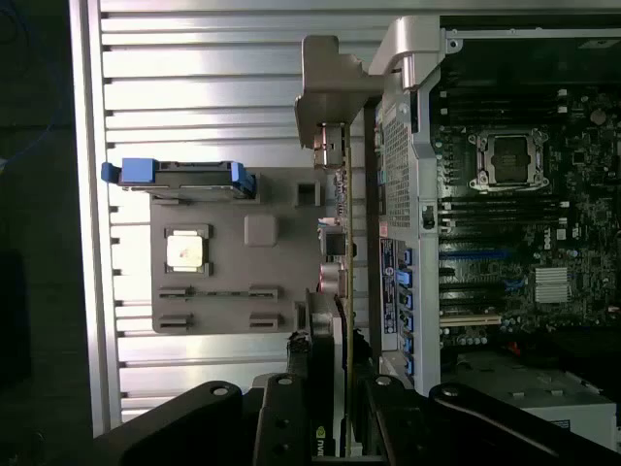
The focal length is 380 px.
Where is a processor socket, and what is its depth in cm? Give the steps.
Location: (509, 154)
Endpoints: (478, 161), (543, 159)
Size in the image = √((543 - 478)² + (161 - 159)²) = 65 px
Actual size ≈ 6.1 cm
Distance from the camera = focal length · actual size / size in the image = 380 · 6.1 / 65 = 35.7 cm
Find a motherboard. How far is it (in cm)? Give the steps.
Location: (529, 172)
Endpoints: (525, 88), (525, 331)
Size in the image = 331 - 88 = 243 px
Actual size ≈ 22.6 cm
Distance from the camera = focal length · actual size / size in the image = 380 · 22.6 / 243 = 35.3 cm
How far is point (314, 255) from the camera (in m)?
0.36
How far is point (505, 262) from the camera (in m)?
0.35
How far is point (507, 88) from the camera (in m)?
0.35
